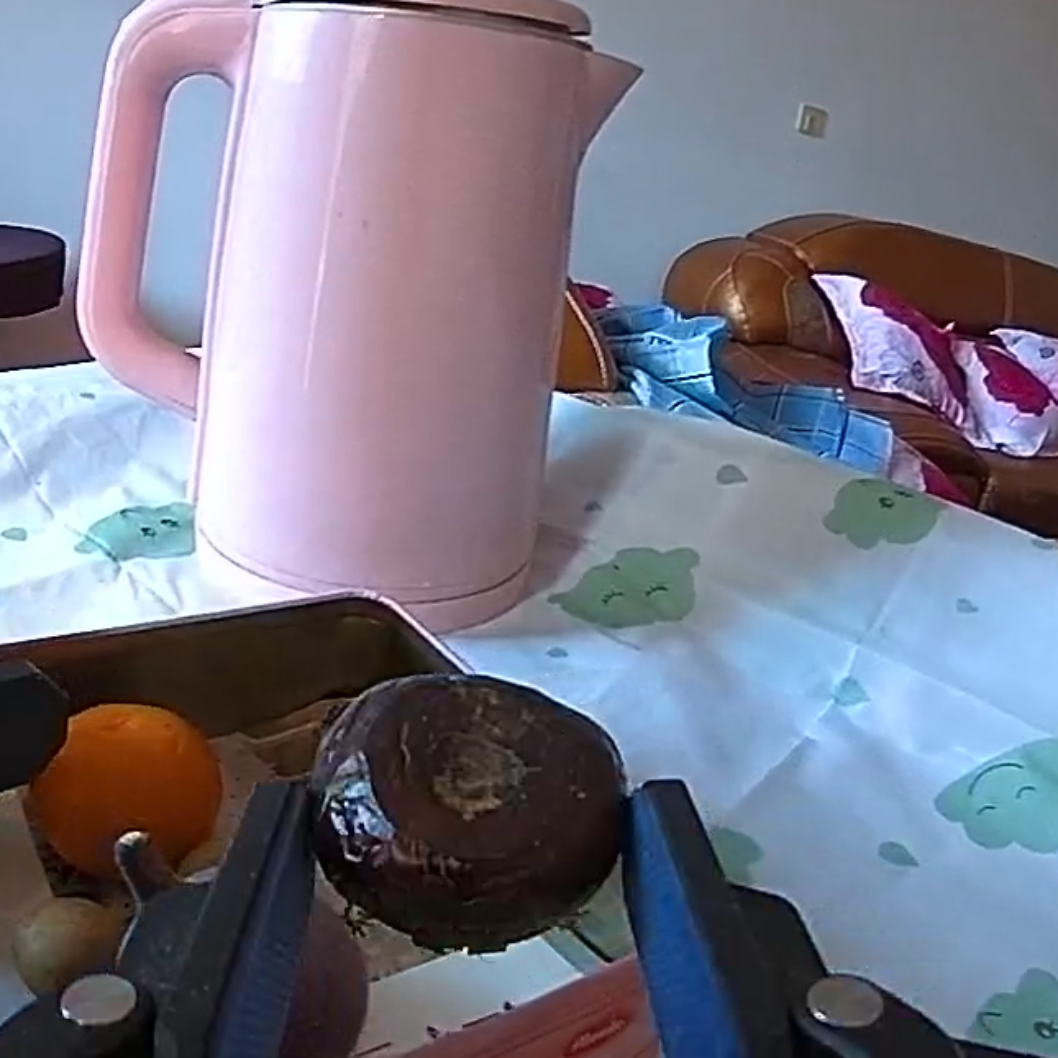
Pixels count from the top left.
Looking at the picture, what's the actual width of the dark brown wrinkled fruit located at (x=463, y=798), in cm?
roughly 3.6 centimetres
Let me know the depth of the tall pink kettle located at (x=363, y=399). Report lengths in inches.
roughly 13.3 inches
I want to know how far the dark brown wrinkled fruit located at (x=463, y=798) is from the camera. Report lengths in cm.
roughly 11.2 centimetres
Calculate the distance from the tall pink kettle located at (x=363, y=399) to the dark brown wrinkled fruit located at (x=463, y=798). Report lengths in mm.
roughly 242 millimetres
